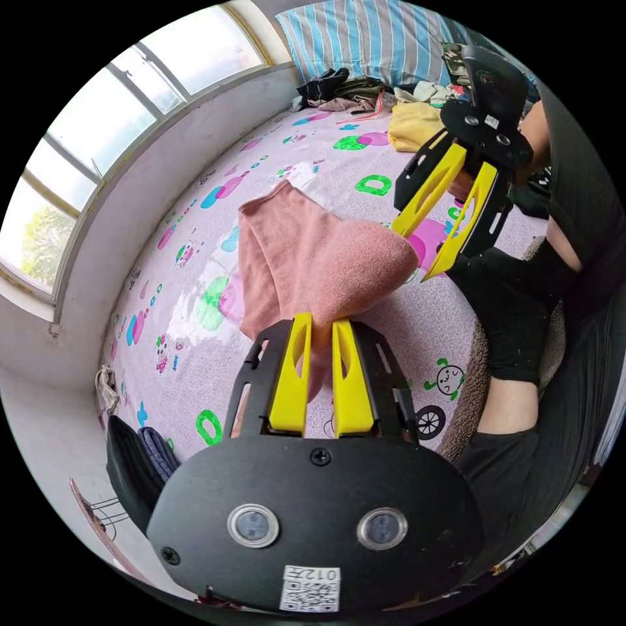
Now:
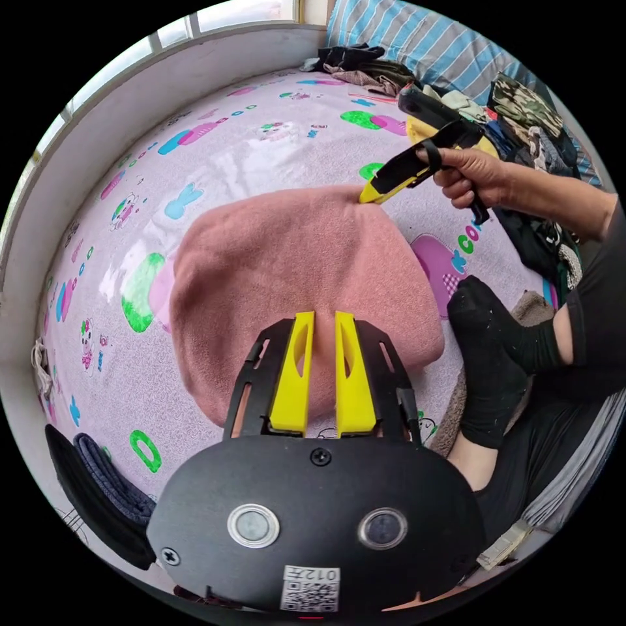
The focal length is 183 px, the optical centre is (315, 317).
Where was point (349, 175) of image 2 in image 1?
[348, 193]
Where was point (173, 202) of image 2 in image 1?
[227, 240]
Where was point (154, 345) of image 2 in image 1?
[225, 336]
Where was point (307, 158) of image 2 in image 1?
[315, 190]
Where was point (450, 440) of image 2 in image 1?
[479, 382]
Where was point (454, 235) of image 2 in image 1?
[444, 209]
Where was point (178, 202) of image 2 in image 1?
[231, 240]
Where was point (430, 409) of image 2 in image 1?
[453, 356]
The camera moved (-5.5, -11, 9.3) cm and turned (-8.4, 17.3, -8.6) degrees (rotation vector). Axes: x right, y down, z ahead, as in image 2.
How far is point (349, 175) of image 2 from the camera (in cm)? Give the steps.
Match in image 1: (348, 193)
Lens distortion: too large to triangulate
Estimated depth ~ 34.5 cm
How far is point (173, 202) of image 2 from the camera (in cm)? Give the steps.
Match in image 1: (227, 240)
Lens distortion: too large to triangulate
Estimated depth ~ 33.2 cm
